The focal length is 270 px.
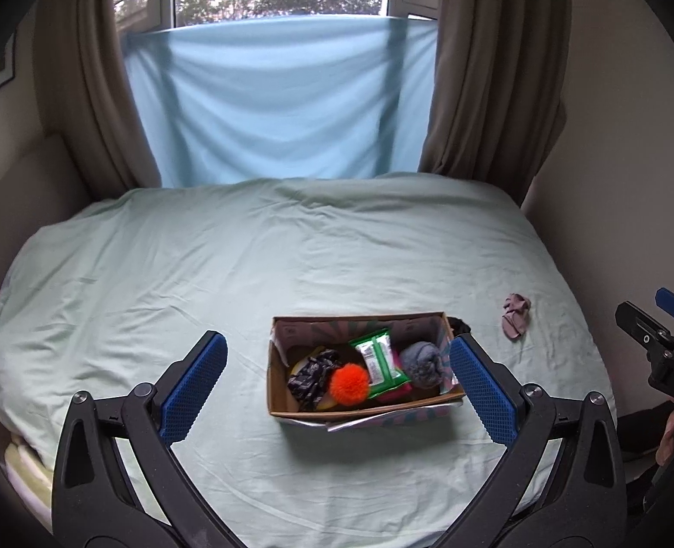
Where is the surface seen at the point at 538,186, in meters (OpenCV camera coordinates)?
(0.868, -0.365, 0.854)

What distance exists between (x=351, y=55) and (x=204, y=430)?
1177 millimetres

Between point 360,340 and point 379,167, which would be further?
point 379,167

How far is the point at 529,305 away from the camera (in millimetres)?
529

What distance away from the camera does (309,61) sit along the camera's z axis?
734 mm

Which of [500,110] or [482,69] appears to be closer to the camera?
[482,69]

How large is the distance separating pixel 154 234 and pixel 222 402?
1.964ft

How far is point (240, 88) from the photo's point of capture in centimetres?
78.1

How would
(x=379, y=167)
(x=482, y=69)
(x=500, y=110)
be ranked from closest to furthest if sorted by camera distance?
(x=482, y=69), (x=500, y=110), (x=379, y=167)

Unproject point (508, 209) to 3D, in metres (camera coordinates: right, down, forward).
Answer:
(0.624, -0.226, 0.800)

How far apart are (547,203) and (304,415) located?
114.3 centimetres

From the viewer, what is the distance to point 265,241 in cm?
69.7

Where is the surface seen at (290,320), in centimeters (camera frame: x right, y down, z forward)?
(-8.0, 8.0, 45.0)

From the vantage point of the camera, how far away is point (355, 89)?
0.834m

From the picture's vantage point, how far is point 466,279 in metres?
0.634

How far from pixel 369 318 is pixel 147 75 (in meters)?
1.217

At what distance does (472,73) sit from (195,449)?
119.9 centimetres

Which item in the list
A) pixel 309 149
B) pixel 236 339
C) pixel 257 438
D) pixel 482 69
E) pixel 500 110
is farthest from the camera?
pixel 309 149

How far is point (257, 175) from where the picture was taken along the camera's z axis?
3.542ft

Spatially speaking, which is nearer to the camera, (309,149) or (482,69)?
(482,69)

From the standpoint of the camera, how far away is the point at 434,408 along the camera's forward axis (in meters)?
0.363

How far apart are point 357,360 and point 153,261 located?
24.55 inches

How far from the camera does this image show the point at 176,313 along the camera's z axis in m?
0.538
